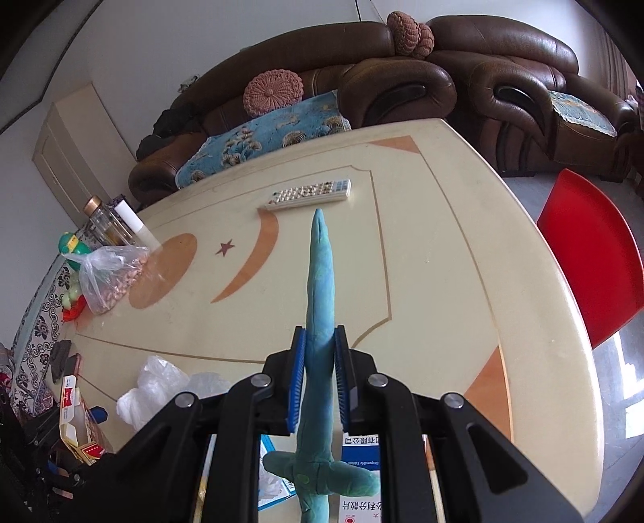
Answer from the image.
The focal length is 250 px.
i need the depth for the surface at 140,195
I'd estimate 129 cm.

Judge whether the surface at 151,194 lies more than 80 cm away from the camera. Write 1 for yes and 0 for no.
1

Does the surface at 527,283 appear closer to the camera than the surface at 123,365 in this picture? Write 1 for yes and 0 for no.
1

